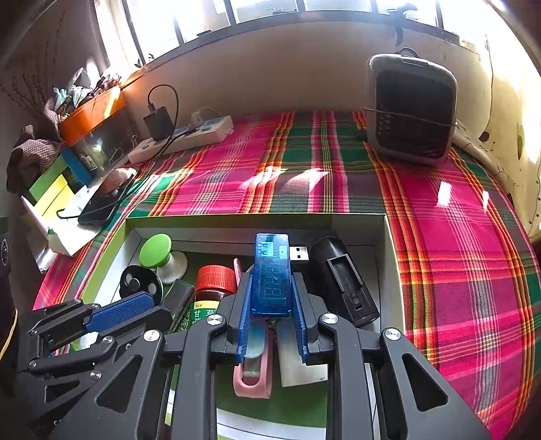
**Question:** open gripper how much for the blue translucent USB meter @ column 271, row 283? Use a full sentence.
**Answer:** The physical width of the blue translucent USB meter @ column 271, row 283 comes out to 2.2 centimeters.

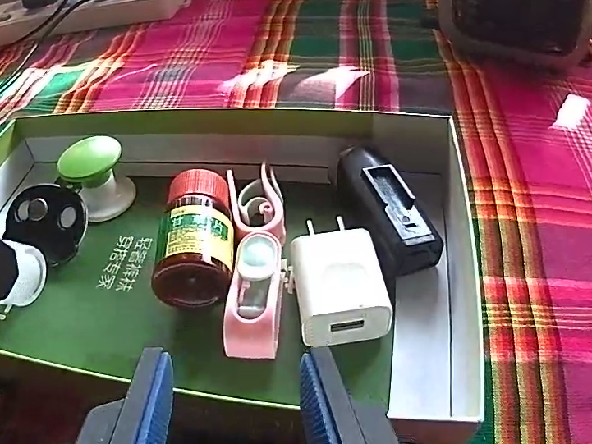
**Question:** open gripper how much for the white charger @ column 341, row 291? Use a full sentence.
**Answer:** The physical width of the white charger @ column 341, row 291 comes out to 3.3 centimeters.

